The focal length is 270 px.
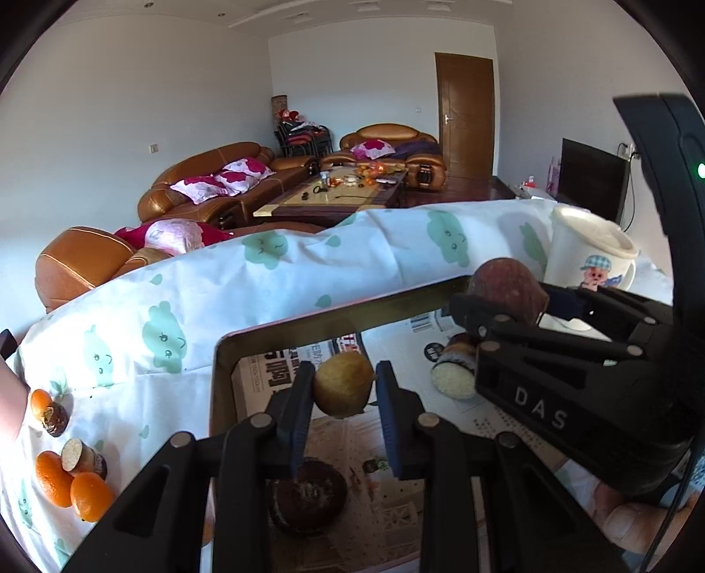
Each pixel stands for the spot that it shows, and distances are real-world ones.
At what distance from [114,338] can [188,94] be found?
330.0 centimetres

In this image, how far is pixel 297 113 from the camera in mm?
3372

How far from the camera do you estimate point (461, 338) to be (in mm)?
159

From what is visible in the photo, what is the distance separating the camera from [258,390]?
174 millimetres

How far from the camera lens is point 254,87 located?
2.903 m

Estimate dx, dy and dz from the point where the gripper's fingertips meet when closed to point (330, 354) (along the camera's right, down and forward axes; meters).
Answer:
(-0.010, 0.004, 0.064)

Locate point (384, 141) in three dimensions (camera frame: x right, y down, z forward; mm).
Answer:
(547, -2160, 3159)

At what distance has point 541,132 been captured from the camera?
1884mm

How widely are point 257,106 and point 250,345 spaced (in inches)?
170.75

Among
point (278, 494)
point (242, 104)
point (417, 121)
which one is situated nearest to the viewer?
point (278, 494)

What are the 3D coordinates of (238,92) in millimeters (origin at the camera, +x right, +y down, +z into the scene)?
(-1452, -2862, 2657)

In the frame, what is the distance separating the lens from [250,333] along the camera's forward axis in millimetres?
166

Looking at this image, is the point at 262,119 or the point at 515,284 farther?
the point at 262,119

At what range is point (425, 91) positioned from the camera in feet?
9.712

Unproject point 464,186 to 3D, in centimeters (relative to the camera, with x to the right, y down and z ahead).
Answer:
(171.9, -164.8, 333.0)

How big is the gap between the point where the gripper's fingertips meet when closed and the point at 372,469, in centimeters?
6.2

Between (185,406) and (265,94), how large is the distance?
4634mm

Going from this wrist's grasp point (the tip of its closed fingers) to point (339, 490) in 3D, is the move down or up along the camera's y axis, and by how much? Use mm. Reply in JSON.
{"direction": "down", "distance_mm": 57}

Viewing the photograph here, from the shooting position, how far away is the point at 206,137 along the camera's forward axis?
2.430m

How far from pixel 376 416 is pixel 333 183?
6.237 ft

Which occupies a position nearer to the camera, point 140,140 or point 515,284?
point 515,284

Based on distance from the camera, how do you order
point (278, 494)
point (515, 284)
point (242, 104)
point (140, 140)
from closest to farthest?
point (278, 494) → point (515, 284) → point (140, 140) → point (242, 104)

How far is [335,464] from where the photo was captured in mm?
135

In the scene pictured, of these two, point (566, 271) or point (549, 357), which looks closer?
point (549, 357)

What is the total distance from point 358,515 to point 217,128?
3654mm

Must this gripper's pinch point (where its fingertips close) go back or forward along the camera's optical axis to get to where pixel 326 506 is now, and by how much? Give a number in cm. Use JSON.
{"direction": "back", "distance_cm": 3.0}

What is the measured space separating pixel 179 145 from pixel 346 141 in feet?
7.406
